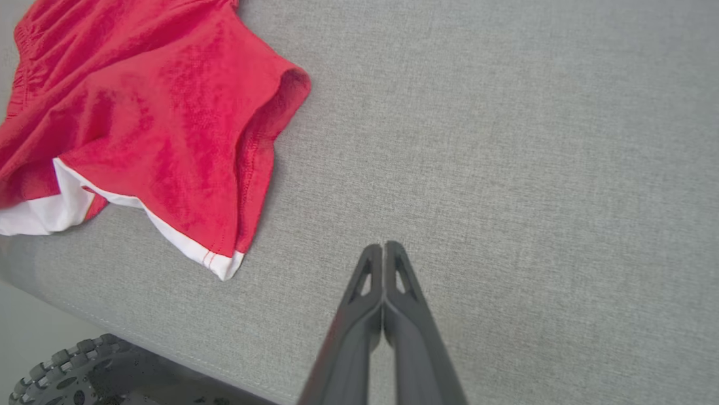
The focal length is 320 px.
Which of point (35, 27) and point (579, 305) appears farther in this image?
point (35, 27)

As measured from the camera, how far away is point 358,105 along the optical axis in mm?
199

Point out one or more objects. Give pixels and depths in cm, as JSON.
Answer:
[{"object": "shorts", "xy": [150, 93], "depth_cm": 22.6}]

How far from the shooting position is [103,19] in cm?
26.8

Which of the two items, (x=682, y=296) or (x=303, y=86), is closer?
(x=682, y=296)

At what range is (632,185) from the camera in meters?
0.152

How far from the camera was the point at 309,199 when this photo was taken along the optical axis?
0.641ft

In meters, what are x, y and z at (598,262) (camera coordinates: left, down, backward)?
(-0.115, 0.029, -0.150)

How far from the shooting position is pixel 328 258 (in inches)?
7.30

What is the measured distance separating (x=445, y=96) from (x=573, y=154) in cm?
7.6

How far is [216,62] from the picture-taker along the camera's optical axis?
8.86 inches

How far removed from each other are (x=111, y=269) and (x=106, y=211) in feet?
0.144

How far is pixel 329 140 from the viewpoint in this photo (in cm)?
19.9

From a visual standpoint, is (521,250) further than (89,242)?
No

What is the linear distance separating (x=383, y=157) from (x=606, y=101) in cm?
12.5

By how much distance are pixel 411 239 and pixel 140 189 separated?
0.585ft

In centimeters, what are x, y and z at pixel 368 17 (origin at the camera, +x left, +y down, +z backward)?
(-0.5, -12.3, -21.3)

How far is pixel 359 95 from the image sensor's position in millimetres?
200
